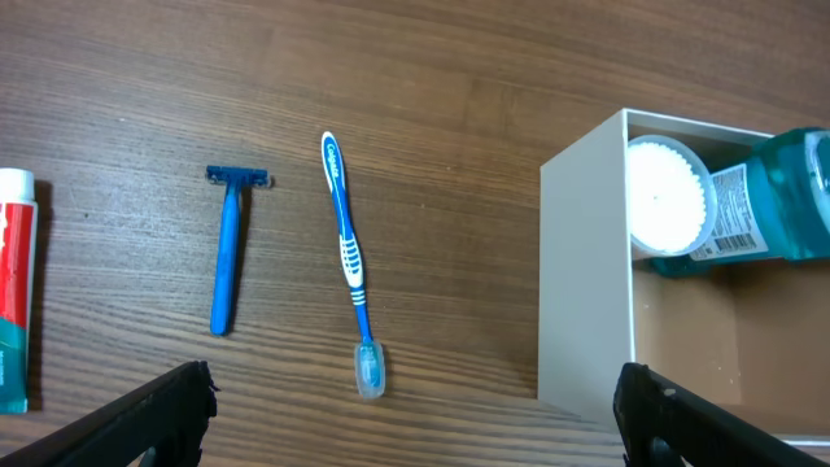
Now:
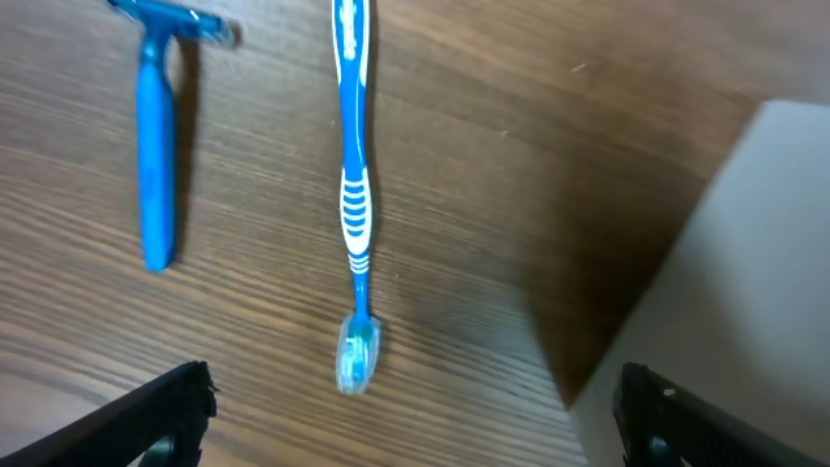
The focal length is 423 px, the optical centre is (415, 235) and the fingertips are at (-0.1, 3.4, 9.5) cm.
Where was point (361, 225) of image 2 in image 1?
[356, 265]
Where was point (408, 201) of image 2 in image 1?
[381, 254]
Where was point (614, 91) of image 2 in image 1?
[469, 175]
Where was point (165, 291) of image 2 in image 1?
[218, 360]
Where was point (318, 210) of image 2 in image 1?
[327, 271]
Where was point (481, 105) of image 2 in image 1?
[407, 194]
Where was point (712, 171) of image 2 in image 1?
[538, 205]
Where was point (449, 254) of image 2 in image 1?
[414, 284]
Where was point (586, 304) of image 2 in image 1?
[509, 300]
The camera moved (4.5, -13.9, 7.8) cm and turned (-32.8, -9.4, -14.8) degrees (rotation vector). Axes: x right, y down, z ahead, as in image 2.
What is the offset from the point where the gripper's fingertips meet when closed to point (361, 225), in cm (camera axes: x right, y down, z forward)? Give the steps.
Match in image 1: (356, 265)
Lens distortion: small
Without the rotation = (356, 265) rotated by (32.8, 9.4, 14.8) degrees = (452, -3)
Shift in y = -3 − 225 = -228 px
Pixels from centre = -3 − 235 = -238 px
Depth = (focal length × move down − pixels from centre × move ahead) / shift = (423 × (-13.9) − (-238) × 7.8) / (-228) = (-5879.7 − (-1856.4)) / (-228) = -4023.3 / (-228) = 17.6 cm
Right of the camera = (x − centre x) × depth / focal length = (361 − 415) × 17.6 / 423 = -2.2 cm
Down from the camera = (y − centre y) × depth / focal length = (225 − 235) × 17.6 / 423 = -0.4 cm
Offset = (right, down, depth) − fingertips = (-2.2, -0.4, 17.6) − (-0.1, 3.4, 9.5) = (-2.1, -3.8, 8.1) cm
Would closing now pinch that exact spot? no
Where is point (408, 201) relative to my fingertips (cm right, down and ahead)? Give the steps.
Match in image 1: (381, 254)
Lens distortion: small
Without the rotation = (381, 254) rotated by (32.8, 9.4, 14.8) degrees = (483, -11)
Shift in y = -11 − 201 = -212 px
Pixels from centre = -11 − 235 = -246 px
Depth = (focal length × move down − pixels from centre × move ahead) / shift = (423 × (-13.9) − (-246) × 7.8) / (-212) = (-5879.7 − (-1918.8)) / (-212) = -3960.9 / (-212) = 18.7 cm
Right of the camera = (x − centre x) × depth / focal length = (408 − 415) × 18.7 / 423 = -0.3 cm
Down from the camera = (y − centre y) × depth / focal length = (201 − 235) × 18.7 / 423 = -1.5 cm
Offset = (right, down, depth) − fingertips = (-0.3, -1.5, 18.7) − (-0.1, 3.4, 9.5) = (-0.2, -4.9, 9.2) cm
Would closing now pinch that exact spot? no
